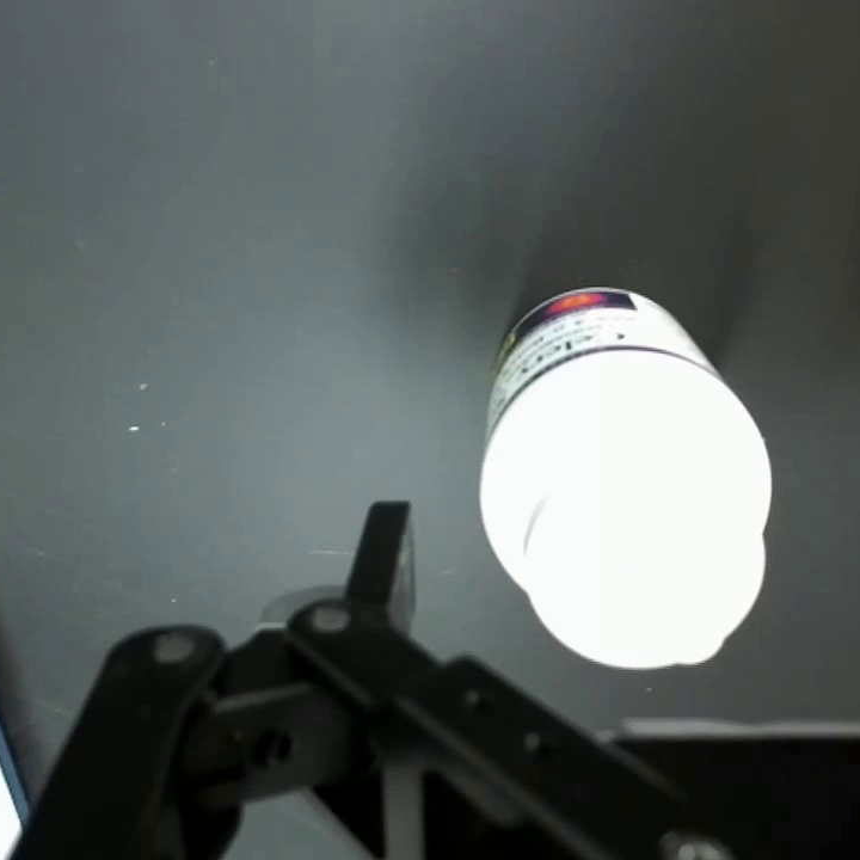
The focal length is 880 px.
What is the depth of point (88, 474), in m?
0.251
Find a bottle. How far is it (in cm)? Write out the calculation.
Position in the image: (628, 454)
Edges: (482, 467), (771, 492)
Size in the image = sqrt((771 - 482)^2 + (492 - 467)^2) = 290 px
True size ≈ 5.2 cm
Distance = focal length * true size / size in the image = 880 * 5.2 / 290 = 15.8 cm
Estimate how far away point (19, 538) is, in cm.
25.8
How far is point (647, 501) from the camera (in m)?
0.144
